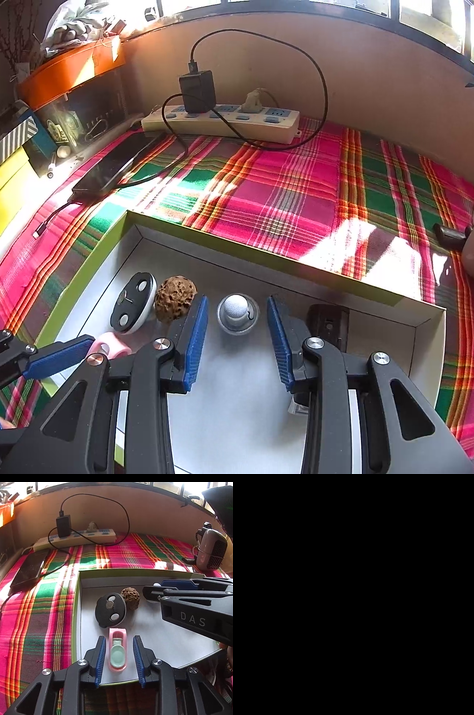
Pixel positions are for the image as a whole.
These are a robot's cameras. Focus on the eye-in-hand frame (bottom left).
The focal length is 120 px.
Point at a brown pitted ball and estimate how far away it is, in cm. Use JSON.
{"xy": [130, 598], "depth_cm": 14.8}
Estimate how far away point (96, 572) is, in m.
0.166
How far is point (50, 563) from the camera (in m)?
0.234
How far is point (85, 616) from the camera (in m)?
0.156
